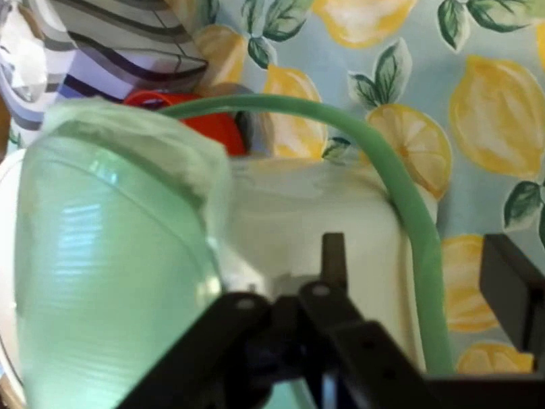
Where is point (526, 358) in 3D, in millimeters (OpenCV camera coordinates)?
(173, 105, 320)

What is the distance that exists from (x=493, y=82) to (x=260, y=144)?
202 mm

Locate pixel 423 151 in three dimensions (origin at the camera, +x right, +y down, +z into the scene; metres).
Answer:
(0.110, -0.039, 0.349)

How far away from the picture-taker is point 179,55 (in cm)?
43.8

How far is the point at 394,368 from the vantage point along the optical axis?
0.088 meters

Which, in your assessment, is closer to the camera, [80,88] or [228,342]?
[228,342]

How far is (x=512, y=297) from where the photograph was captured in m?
0.135

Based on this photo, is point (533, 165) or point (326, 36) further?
point (326, 36)

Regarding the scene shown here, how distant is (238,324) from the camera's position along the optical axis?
0.111 m

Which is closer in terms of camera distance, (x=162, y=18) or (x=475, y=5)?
(x=475, y=5)

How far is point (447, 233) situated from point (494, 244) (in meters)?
0.204

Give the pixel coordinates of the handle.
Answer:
(417,233)

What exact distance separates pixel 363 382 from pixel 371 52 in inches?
12.68

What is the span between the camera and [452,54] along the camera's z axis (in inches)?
12.92

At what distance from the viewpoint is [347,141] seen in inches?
15.03

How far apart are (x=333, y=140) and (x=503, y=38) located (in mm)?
142

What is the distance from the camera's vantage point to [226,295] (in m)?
0.121

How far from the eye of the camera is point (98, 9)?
16.05 inches
